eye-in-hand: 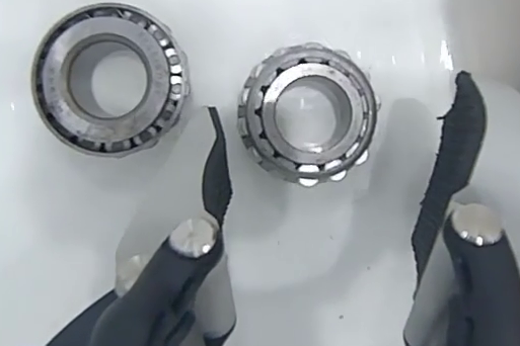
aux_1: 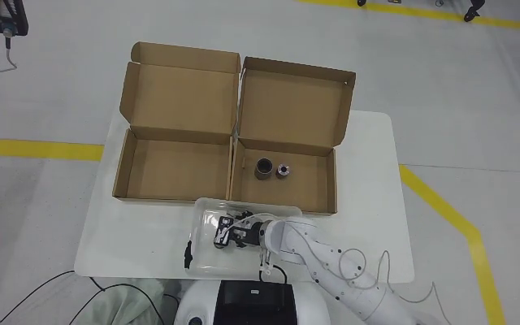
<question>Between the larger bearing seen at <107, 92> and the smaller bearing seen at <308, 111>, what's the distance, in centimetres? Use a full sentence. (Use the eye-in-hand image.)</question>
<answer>The distance separating the larger bearing seen at <107, 92> and the smaller bearing seen at <308, 111> is roughly 5.3 cm.</answer>
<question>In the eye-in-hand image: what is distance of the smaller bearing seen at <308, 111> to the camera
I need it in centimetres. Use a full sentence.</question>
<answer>The estimated depth of the smaller bearing seen at <308, 111> from the camera is 13.2 cm.</answer>
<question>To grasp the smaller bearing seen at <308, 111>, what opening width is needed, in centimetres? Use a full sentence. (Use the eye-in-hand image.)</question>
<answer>The width of the smaller bearing seen at <308, 111> is 3.6 cm.</answer>
